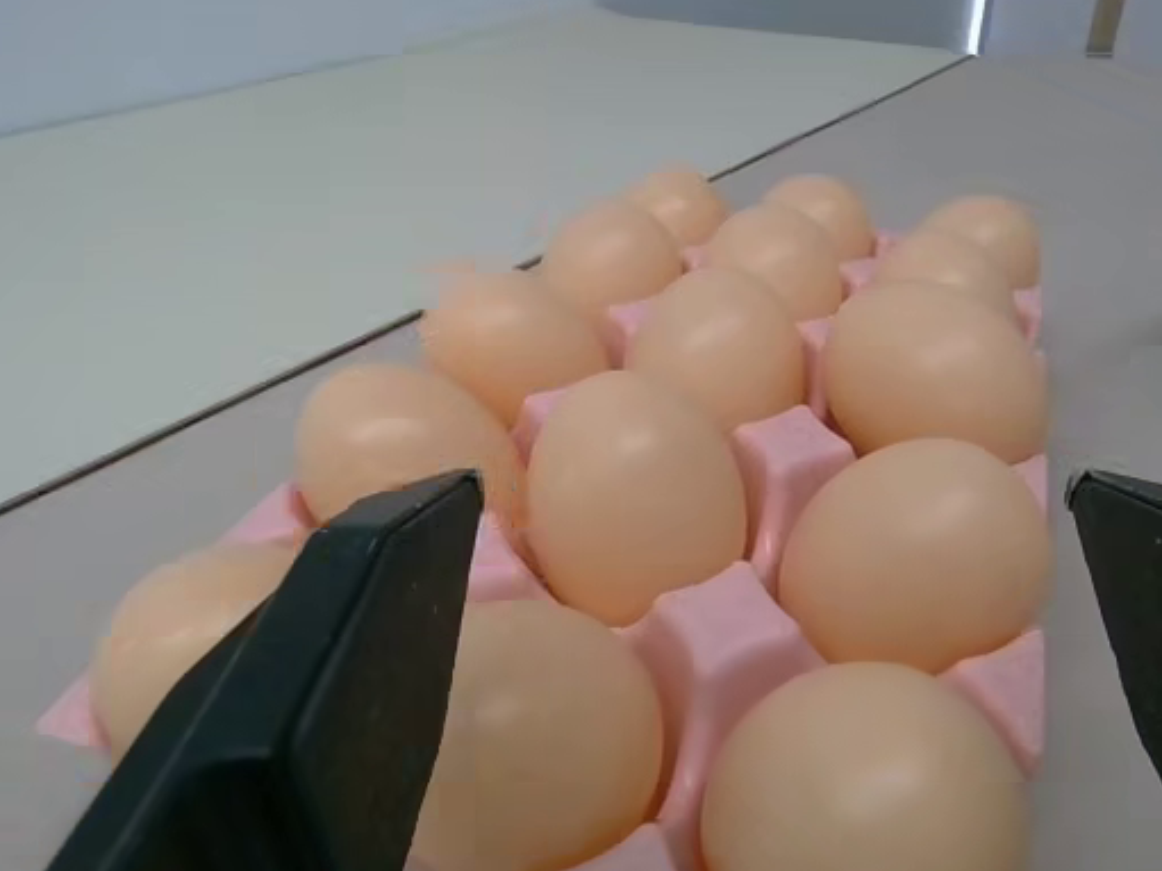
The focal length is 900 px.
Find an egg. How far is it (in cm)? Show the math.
Pixel: (635, 490)
Endpoints: (533, 543), (721, 437)
Span in pixels = sqrt((721 - 533)^2 + (543 - 437)^2) = 216 px
True span ≈ 3.8 cm
Depth = focal length * true span / span in pixels = 900 * 3.8 / 216 = 15.8 cm
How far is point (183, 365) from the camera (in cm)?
26.7
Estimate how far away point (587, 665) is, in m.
0.12
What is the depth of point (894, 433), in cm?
16.8
